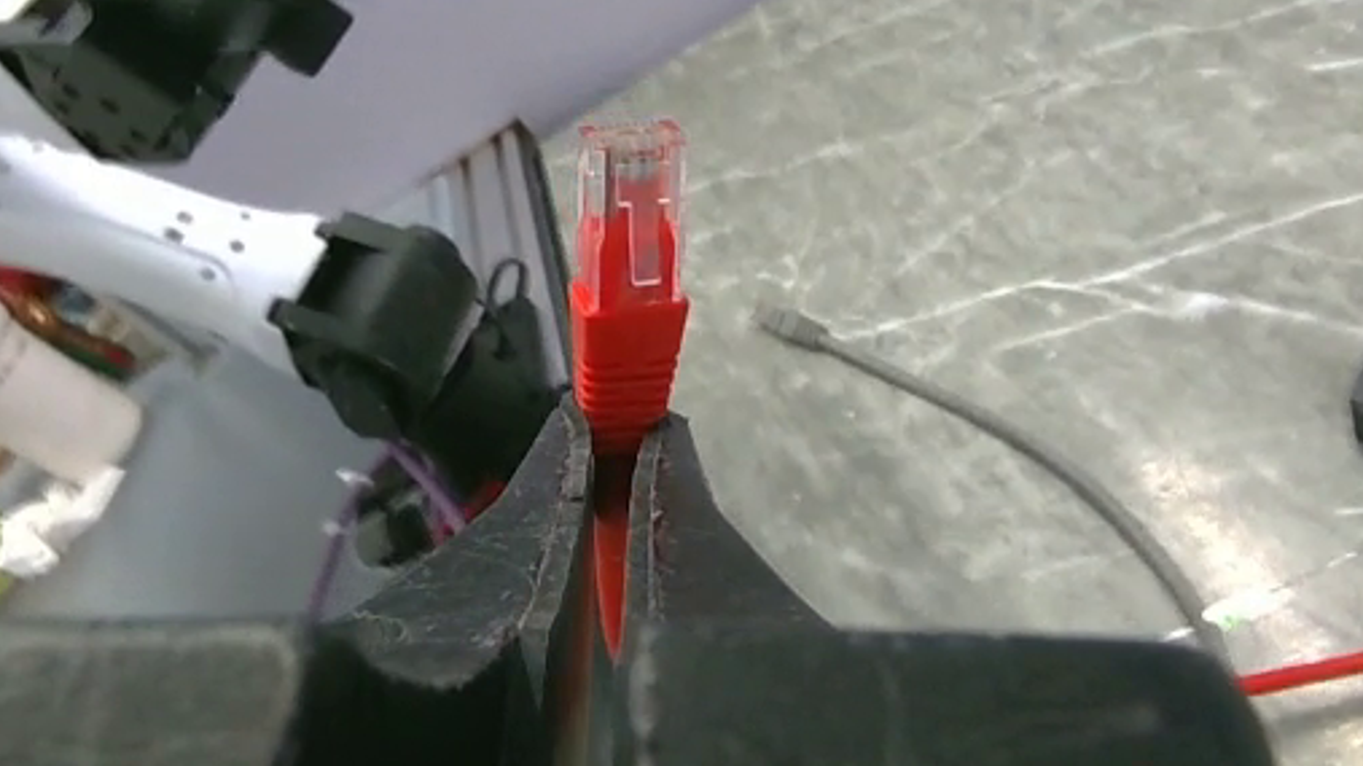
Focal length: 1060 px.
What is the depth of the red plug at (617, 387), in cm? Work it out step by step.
Real span ≈ 1.2 cm
Opposite edges: (576, 387), (670, 387)
Span in pixels = 670 - 576 = 94 px
Depth = focal length * real span / span in pixels = 1060 * 1.2 / 94 = 13.5 cm
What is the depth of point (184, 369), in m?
0.834
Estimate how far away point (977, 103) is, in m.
0.553
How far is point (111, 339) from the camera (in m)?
0.821
